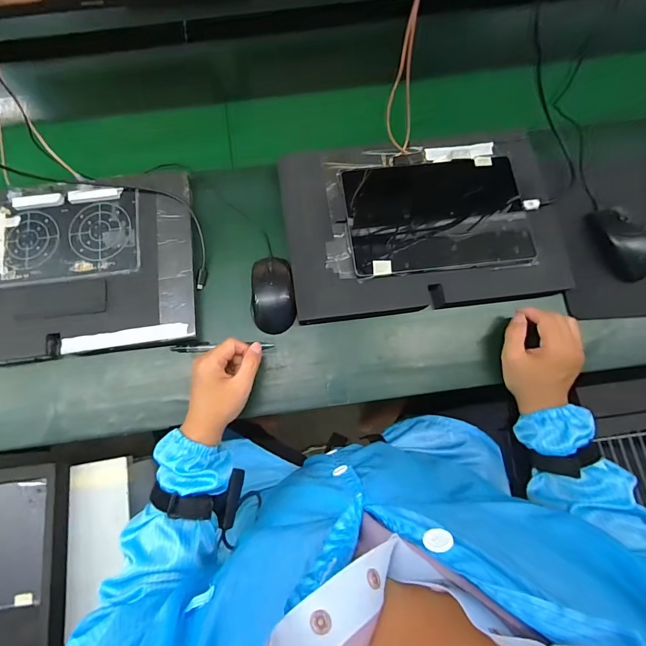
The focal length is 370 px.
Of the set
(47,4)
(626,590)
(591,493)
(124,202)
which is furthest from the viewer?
(47,4)

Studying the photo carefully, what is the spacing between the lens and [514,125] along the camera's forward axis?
0.571 meters

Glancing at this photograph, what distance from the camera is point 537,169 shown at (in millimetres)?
572

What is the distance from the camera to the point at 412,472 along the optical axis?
45.3cm

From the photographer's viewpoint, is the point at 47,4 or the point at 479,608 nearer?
the point at 479,608

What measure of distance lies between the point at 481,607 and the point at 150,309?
0.457 meters

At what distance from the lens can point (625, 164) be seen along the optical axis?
675mm

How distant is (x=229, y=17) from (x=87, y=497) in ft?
2.835

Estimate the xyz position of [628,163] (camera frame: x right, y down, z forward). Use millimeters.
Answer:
(504, -269, 668)

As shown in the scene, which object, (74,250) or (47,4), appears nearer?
(74,250)

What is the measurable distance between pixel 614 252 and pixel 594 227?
0.046 m

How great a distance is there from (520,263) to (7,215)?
2.431ft

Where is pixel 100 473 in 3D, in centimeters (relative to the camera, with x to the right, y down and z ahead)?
(-35.8, 23.9, 55.3)

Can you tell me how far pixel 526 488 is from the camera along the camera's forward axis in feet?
1.696

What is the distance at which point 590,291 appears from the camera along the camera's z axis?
61.7 cm

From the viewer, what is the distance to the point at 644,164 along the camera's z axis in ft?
2.098

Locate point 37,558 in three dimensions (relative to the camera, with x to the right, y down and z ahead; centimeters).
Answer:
(-41.3, 33.8, 49.2)

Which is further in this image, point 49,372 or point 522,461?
point 522,461

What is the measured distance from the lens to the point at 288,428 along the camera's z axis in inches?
41.79

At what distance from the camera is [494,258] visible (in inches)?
21.23

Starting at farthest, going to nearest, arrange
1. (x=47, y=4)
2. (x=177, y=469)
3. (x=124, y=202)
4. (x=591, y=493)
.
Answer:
(x=47, y=4) → (x=124, y=202) → (x=591, y=493) → (x=177, y=469)

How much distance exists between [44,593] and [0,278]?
1.441 feet

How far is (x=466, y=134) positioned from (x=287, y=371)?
1.517ft
